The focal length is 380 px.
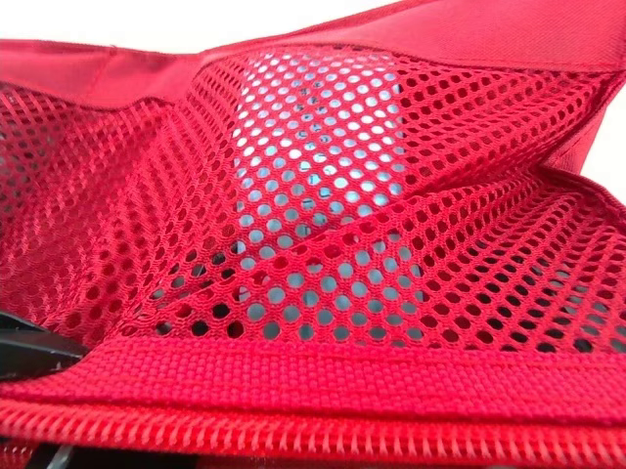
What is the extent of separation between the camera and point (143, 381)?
2.36 inches

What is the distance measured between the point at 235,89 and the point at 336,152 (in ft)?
0.157

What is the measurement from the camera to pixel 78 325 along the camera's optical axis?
0.086 metres

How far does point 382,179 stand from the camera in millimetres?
88

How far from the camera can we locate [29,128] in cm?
13.1

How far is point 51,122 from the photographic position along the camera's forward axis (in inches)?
5.27

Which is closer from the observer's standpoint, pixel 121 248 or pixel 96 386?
pixel 96 386

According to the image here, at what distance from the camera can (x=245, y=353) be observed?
0.071m

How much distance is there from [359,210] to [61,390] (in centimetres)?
6.5

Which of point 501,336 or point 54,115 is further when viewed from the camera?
point 54,115

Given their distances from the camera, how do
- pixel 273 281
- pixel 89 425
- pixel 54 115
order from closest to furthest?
pixel 89 425 < pixel 273 281 < pixel 54 115

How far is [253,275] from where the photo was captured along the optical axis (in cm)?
8.5

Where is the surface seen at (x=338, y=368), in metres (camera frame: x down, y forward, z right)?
(0.026, 0.073, 0.005)

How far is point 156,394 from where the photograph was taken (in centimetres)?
6.2

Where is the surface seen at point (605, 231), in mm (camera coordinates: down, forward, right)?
(-1, 96, 75)

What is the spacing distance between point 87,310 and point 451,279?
0.278 ft

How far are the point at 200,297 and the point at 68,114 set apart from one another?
0.094m
